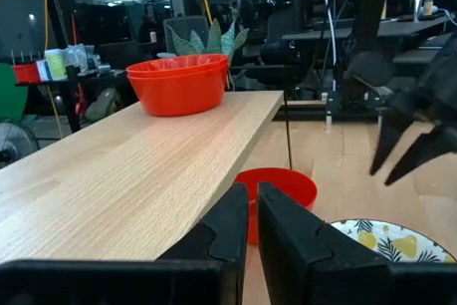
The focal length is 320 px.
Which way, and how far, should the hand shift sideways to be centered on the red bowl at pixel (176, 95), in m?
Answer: 0.062 metres to the left.
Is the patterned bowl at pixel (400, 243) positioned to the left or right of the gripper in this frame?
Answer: Right.
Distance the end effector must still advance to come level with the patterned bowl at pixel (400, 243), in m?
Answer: 0.141 metres.
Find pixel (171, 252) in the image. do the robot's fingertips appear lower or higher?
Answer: Higher.
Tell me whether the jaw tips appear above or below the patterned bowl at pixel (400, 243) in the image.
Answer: Above.
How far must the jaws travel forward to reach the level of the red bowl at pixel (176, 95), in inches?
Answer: 10.0 inches.
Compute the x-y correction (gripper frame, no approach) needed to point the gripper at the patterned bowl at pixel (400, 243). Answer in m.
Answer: 0.148 metres to the right, 0.127 metres down.
